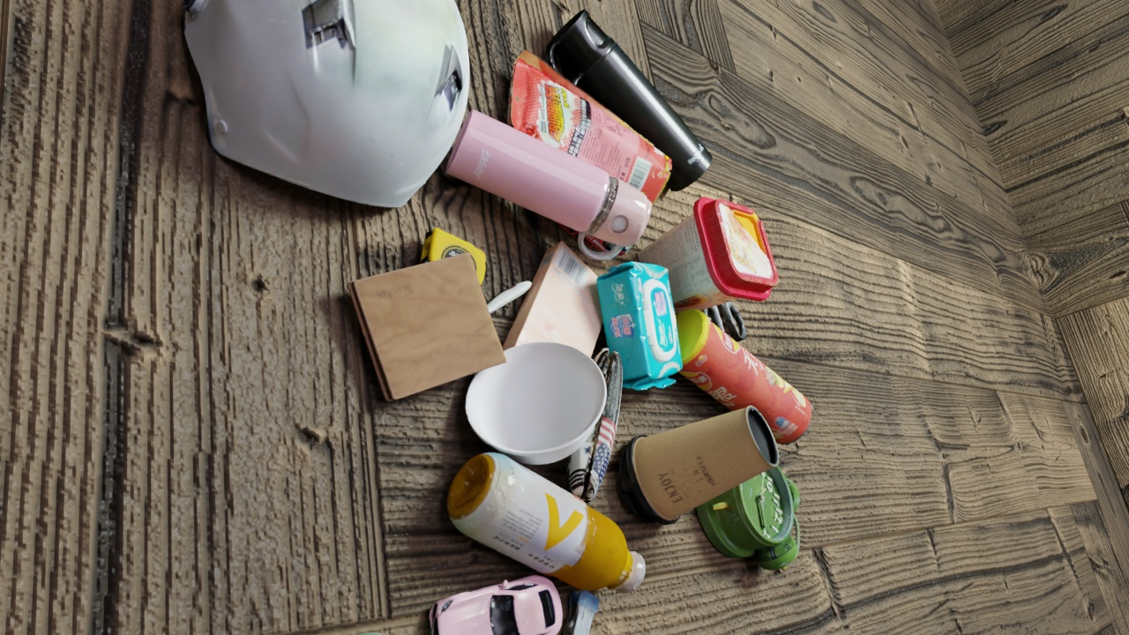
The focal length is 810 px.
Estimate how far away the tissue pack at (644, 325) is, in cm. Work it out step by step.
Opposite edges: (628, 261), (650, 388)
Actual span across the line of sight ≈ 13.4 cm
Span in pixels = √((650 - 628)² + (388 - 261)²) = 129 px
Distance from the camera = focal length · actual span / span in pixels = 810 · 13.4 / 129 = 84.1 cm
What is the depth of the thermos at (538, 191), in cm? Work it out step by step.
Opposite edges: (458, 133), (640, 238)
Actual span across the line of sight ≈ 20.5 cm
Span in pixels = √((640 - 458)² + (238 - 133)²) = 210 px
Distance from the camera = focal length · actual span / span in pixels = 810 · 20.5 / 210 = 79.1 cm
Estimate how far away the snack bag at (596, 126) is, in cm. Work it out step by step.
Opposite edges: (511, 79), (662, 193)
Actual span across the line of sight ≈ 21.3 cm
Span in pixels = √((662 - 511)² + (193 - 79)²) = 189 px
Distance from the camera = focal length · actual span / span in pixels = 810 · 21.3 / 189 = 91.3 cm
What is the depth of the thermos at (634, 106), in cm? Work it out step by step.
Opposite edges: (559, 29), (701, 176)
Actual span across the line of sight ≈ 25.1 cm
Span in pixels = √((701 - 559)² + (176 - 29)²) = 204 px
Distance from the camera = focal length · actual span / span in pixels = 810 · 25.1 / 204 = 99.7 cm
